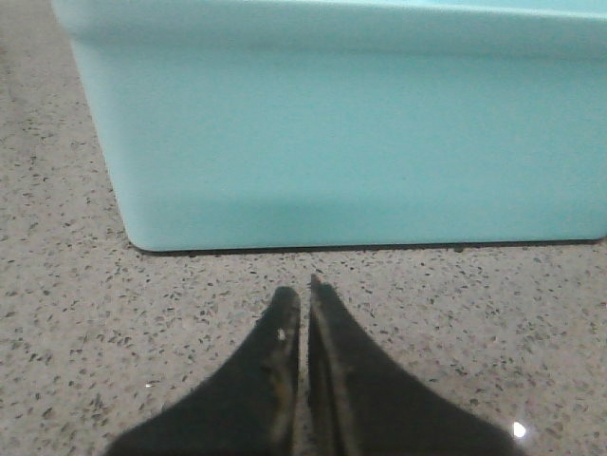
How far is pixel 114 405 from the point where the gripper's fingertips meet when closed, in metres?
0.064

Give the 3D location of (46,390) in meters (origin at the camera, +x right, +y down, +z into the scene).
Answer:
(-0.076, 0.054, 0.140)

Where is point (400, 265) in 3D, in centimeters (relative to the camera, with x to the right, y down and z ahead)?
(4.1, 2.4, 20.0)

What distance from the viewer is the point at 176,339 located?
15.9cm

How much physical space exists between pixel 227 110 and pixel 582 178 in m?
0.146

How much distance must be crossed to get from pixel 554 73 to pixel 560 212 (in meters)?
0.071

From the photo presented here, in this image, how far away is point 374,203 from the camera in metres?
0.185

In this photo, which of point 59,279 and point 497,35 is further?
point 59,279

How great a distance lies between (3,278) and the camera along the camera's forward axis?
6.80 inches

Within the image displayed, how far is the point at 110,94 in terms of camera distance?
0.472 feet

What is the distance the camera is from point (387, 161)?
0.172 m

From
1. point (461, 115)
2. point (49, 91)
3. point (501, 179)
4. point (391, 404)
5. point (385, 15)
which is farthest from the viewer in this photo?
point (49, 91)

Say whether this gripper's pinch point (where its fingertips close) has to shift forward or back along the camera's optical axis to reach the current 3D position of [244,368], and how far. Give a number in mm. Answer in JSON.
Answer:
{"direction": "back", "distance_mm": 42}

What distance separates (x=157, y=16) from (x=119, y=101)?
3.0 centimetres

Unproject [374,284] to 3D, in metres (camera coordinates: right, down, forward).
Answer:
(0.028, 0.031, 0.189)

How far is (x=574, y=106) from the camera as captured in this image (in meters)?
0.169

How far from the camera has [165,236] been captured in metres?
0.182

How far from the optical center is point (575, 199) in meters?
0.201

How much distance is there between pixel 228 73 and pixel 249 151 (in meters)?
0.028

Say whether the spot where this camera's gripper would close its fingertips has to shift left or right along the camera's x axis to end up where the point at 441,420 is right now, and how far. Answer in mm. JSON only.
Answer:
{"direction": "right", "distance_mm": 17}

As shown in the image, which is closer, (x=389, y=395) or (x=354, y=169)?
(x=389, y=395)

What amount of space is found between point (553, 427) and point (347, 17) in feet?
0.461

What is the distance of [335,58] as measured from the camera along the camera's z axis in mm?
144

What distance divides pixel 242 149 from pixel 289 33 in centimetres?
4.2

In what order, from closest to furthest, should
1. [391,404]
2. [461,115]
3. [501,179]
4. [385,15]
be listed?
1. [391,404]
2. [385,15]
3. [461,115]
4. [501,179]

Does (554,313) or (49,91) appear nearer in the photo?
(554,313)

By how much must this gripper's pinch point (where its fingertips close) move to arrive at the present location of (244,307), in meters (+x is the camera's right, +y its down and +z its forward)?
(-0.022, 0.003, 0.057)
